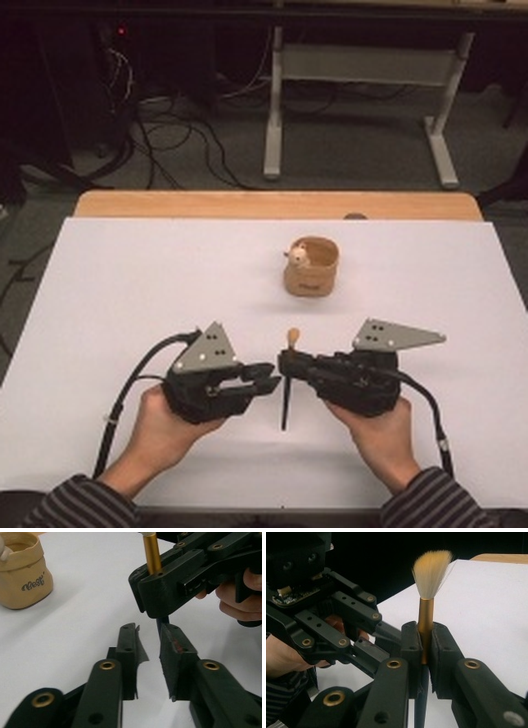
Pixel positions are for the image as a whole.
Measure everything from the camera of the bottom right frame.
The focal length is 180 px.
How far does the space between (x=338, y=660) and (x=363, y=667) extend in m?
0.020

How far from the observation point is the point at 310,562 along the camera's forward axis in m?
0.152

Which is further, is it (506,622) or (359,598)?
(506,622)

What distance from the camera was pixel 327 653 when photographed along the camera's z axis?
130 mm

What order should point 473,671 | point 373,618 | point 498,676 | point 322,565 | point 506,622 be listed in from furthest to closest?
point 506,622, point 498,676, point 322,565, point 373,618, point 473,671

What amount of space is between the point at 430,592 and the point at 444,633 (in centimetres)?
2.3

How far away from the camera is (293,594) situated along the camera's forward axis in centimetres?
14.8

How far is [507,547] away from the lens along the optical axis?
120.7cm

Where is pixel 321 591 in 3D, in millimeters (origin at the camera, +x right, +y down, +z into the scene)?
(-65, -33, 156)

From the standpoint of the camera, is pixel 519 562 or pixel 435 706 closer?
pixel 435 706

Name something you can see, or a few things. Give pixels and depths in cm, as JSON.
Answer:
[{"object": "makeup brush", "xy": [427, 606], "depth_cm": 9.5}]

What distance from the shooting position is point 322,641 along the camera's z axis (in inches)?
5.20

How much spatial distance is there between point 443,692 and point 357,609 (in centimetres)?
10.1

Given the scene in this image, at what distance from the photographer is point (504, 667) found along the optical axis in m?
0.203

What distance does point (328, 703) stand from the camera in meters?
0.059

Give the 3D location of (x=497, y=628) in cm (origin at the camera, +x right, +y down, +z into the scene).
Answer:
(15.2, -0.3, 25.9)

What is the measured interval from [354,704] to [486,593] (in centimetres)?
35.7

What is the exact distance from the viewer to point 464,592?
0.379 metres
